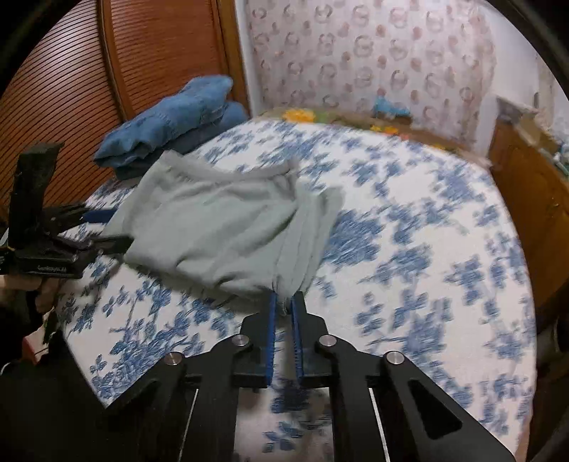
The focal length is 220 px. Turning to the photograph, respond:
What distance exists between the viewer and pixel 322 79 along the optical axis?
4.987 ft

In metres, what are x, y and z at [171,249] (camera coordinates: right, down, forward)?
(-0.087, 0.002, 0.165)

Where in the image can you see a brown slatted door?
[72, 71]

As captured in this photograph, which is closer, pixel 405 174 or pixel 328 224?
pixel 328 224

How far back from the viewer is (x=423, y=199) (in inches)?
8.36

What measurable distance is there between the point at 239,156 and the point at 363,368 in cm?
28.3

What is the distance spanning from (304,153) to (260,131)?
115 millimetres

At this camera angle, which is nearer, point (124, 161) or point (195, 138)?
point (124, 161)

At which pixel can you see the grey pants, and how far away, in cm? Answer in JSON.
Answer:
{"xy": [220, 227], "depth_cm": 17.3}

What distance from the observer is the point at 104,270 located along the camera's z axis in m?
0.184

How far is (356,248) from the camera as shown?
0.166 metres

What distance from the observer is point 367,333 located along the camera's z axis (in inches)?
4.83

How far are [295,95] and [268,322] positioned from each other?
2.198 metres

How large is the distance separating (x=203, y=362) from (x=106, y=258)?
8.41 inches

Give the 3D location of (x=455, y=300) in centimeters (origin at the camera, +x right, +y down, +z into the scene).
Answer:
(13.1, 4.0, 12.5)

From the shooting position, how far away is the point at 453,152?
0.840m

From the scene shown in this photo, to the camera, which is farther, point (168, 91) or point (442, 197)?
point (168, 91)

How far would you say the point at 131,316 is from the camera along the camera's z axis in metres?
0.148

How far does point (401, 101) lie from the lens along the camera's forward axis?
135.3 centimetres
